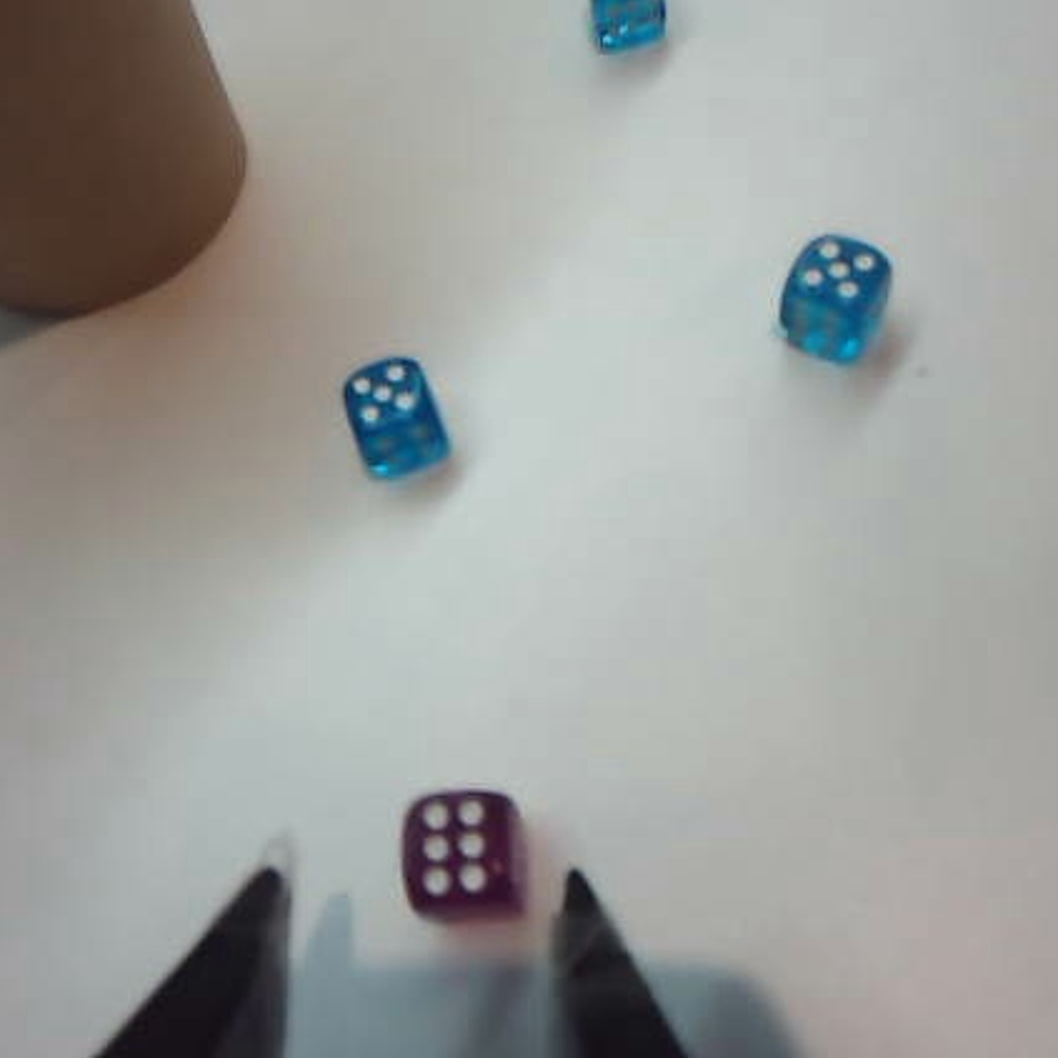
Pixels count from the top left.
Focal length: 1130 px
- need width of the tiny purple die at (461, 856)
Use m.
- 0.013 m wide.
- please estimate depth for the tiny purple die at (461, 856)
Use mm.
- That's 121 mm.
